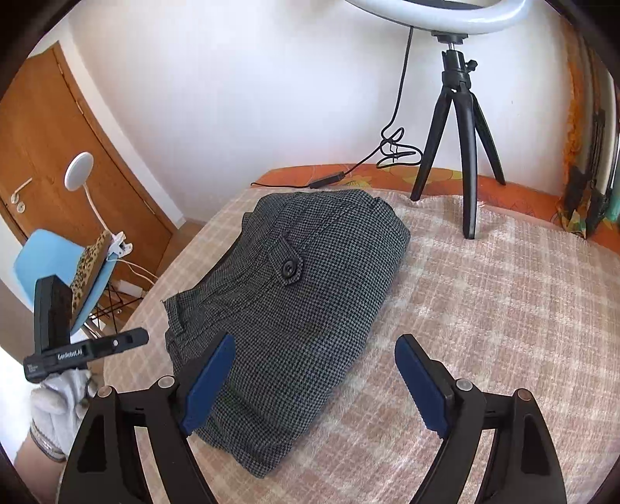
(1) Which one is more in the foreground, the surface at (273, 110) or the surface at (241, 419)? Reply in plain English.
Solution: That would be the surface at (241, 419).
(2) Give the 3D distance separating the surface at (488, 118) and the surface at (361, 347). I need it in cm. Roughly is fine. Reply in plain English.
Solution: Looks like 33 centimetres.
(3) The surface at (488, 118) — depth? I need it in cm. Roughly is fine. Reply in plain English.
Solution: Around 20 centimetres.
(4) What's the distance to the surface at (361, 347) from the camera position? I need it in cm. Roughly is fine. Reply in plain English.
Solution: About 19 centimetres from the camera.
